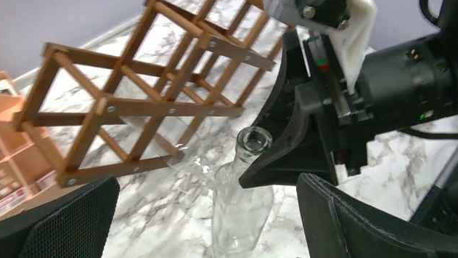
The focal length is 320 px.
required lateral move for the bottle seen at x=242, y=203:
right
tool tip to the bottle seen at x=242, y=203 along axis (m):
0.07
